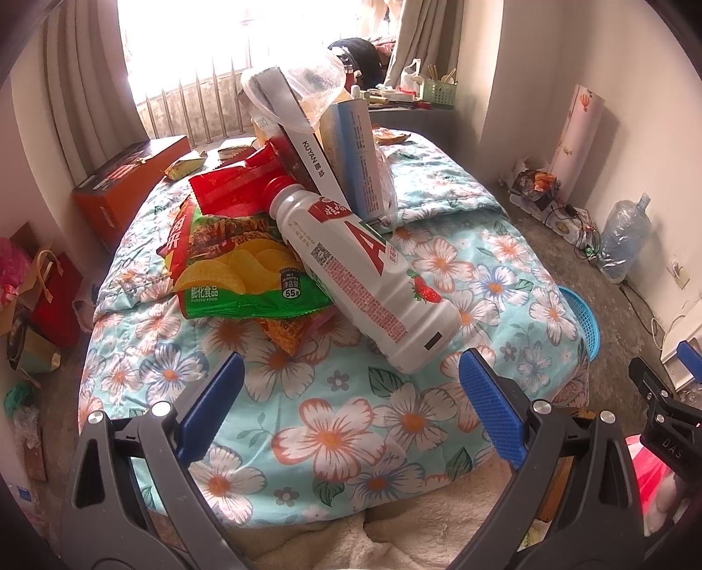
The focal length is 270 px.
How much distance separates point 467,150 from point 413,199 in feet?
4.104

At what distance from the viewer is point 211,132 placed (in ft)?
6.037

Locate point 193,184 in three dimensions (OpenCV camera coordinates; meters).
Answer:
(-0.154, -0.091, 0.214)

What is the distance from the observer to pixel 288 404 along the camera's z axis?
0.191 meters

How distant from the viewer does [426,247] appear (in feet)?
1.008

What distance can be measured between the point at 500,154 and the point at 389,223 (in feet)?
4.674

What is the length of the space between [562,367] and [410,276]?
0.200 metres

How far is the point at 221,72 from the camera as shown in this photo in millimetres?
1484

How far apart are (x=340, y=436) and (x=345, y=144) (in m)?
0.252

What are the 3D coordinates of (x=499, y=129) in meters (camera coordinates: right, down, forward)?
(0.793, -0.815, 1.145)

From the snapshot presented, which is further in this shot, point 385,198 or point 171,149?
point 171,149

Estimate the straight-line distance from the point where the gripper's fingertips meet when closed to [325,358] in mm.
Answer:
98

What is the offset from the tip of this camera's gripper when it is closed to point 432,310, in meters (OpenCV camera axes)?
(0.054, -0.014, 0.047)

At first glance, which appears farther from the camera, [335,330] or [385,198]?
[385,198]

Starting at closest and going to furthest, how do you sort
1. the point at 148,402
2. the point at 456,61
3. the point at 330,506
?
the point at 330,506, the point at 148,402, the point at 456,61

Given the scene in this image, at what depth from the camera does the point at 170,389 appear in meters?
0.188

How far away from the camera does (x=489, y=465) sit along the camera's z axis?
0.569ft

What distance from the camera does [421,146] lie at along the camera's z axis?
0.480 m

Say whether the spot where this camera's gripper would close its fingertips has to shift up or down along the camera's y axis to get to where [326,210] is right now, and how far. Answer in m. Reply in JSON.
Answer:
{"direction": "up", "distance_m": 0.088}

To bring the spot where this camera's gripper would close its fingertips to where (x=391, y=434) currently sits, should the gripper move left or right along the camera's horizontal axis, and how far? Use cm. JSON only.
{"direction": "right", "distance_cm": 2.8}

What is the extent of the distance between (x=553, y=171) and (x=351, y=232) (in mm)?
1564

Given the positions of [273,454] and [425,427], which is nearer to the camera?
[273,454]

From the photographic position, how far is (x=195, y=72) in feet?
4.517

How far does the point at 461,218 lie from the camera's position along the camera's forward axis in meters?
0.343

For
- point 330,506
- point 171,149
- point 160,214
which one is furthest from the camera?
point 171,149

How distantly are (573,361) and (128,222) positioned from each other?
1192mm

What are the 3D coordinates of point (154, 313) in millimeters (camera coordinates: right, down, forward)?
(-221, 38, 240)
